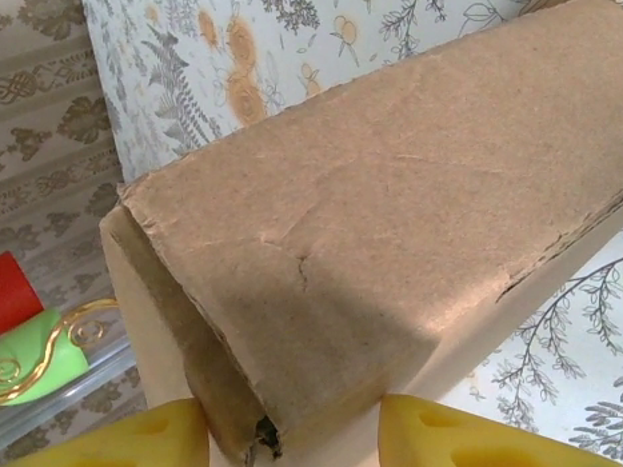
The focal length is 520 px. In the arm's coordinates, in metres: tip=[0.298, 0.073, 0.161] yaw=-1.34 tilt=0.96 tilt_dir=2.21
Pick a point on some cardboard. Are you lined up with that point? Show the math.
Cardboard: at (360, 243)
Spot straight below the gripper: (296, 422)
Offset right in the image ≈ -0.010 m, after correcting for the viewing angle (in raw pixels, the point is right of the landing spot)
Offset up in the image ≈ 0.024 m
Image right, in the arm's axes = (cos(yaw), sin(yaw)) = (cos(-1.34), sin(-1.34)) = (0.229, -0.973)
Image up, in the arm's axes = (-sin(yaw), cos(yaw)) = (0.973, 0.229)
Move = offset right × image right + offset up × image up = -0.010 × (0.229, -0.973) + 0.024 × (0.973, 0.229) = (0.021, 0.015) m
Target = tip + move = (0.298, 0.073) + (0.021, 0.015) = (0.319, 0.088) m
Length of the move = √(0.021² + 0.015²) = 0.026 m
Lined up (within 0.02 m)? 0.026 ≥ 0.02, so no
